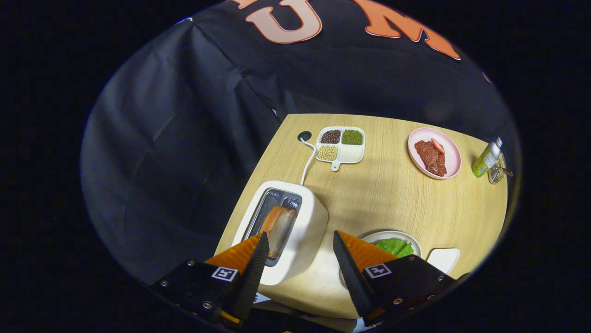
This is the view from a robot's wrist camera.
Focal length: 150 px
<question>Given 10cm, is the wooden table at pixel (392, 204) nearer the camera than that?
A. Yes B. No</question>
<answer>B</answer>
<question>Tell me the distance between the camera and the white toaster at pixel (302, 226).
A. 32.8cm B. 50.4cm C. 21.3cm D. 13.9cm</question>
<answer>C</answer>
<question>Find the depth of the point at (220, 218).
A. 77.1cm B. 48.9cm C. 19.7cm D. 31.0cm</question>
<answer>A</answer>
<question>closer one? the point at (279, 104) / the point at (334, 260)
A. the point at (334, 260) B. the point at (279, 104)</question>
<answer>A</answer>
<question>How far apart are the wooden table at pixel (392, 204) and the point at (279, 104) in real space, point to point?
A. 85.6cm B. 39.1cm</question>
<answer>A</answer>
<question>Does the gap between the lens and the point at (251, 102) exceed 130cm?
A. Yes B. No</question>
<answer>B</answer>
<question>The white toaster at pixel (302, 226) and the point at (333, 176): distance?
A. 24.7cm B. 38.9cm</question>
<answer>A</answer>
<question>Which one is more in the foreground, the point at (184, 148) or the point at (385, 202)?
A. the point at (385, 202) B. the point at (184, 148)</question>
<answer>A</answer>
